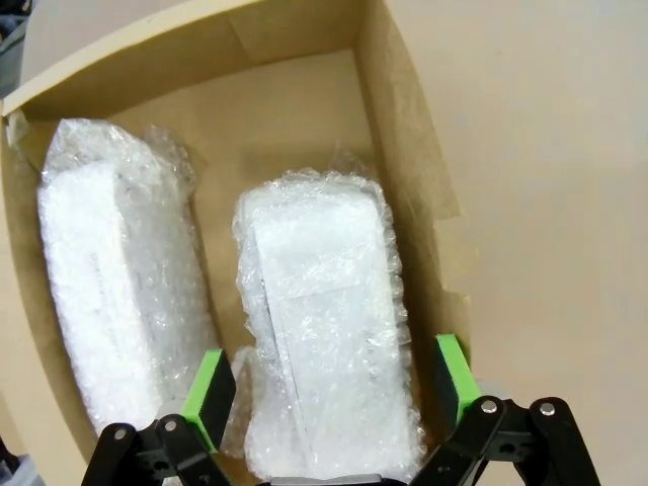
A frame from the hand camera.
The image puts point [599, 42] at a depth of 19 centimeters.
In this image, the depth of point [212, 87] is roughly 20 centimeters.
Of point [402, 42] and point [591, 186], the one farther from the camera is point [591, 186].
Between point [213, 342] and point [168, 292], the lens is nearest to point [168, 292].
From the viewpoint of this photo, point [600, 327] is 21 centimeters away.
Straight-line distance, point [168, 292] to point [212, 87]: 12 centimeters.
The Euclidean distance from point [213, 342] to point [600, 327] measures 26 centimeters.
